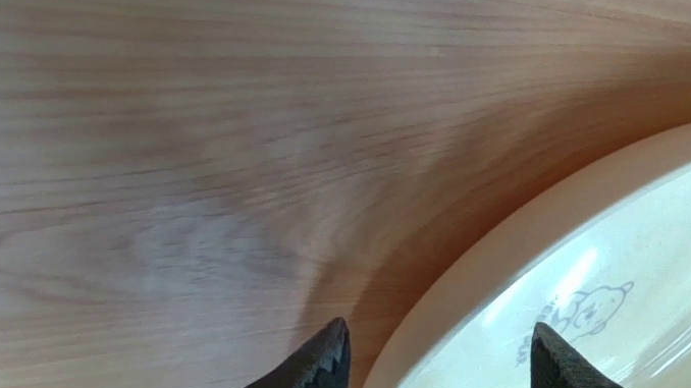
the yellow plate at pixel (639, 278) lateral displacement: 67 millimeters to the right
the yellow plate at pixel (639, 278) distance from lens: 224 millimeters
